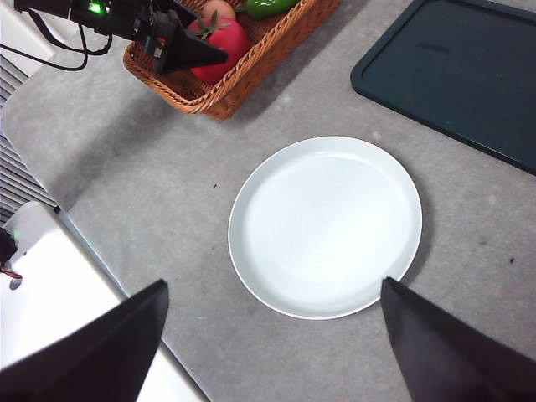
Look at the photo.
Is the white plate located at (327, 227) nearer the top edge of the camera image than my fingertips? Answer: yes
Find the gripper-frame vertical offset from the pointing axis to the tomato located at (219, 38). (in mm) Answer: 88 up
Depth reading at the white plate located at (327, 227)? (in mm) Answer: 367
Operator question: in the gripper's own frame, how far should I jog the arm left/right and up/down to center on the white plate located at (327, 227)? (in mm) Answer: 50 to the right and 86 down
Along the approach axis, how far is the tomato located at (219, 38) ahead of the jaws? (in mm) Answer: 371
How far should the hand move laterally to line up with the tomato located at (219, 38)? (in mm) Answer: 63 to the left
